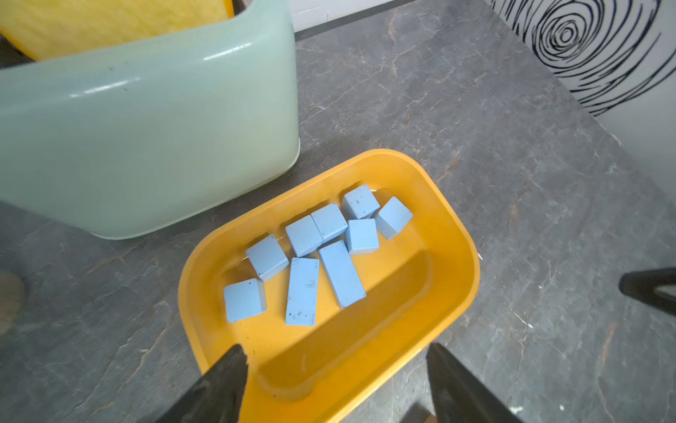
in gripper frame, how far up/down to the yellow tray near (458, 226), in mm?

29 mm down

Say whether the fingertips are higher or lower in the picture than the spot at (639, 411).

Higher

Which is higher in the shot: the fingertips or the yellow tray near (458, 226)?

The yellow tray near (458, 226)

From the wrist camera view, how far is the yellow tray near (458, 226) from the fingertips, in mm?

Approximately 189 mm

